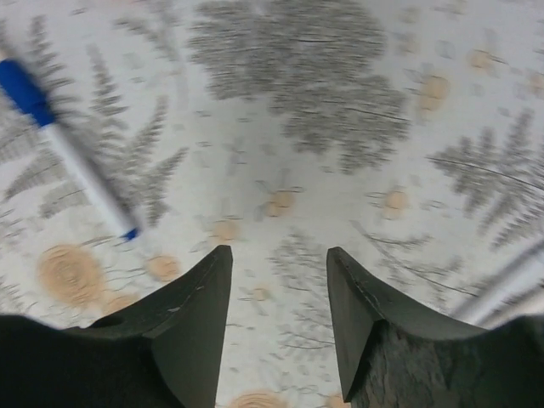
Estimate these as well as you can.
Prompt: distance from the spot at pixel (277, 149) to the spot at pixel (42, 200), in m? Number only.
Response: 0.136

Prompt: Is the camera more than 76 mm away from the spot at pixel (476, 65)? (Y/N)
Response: Y

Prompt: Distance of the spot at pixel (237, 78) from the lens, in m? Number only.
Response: 0.187

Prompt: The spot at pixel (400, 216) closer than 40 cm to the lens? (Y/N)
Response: Y

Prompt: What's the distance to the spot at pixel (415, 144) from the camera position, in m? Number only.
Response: 0.189

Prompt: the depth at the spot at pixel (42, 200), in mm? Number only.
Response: 209

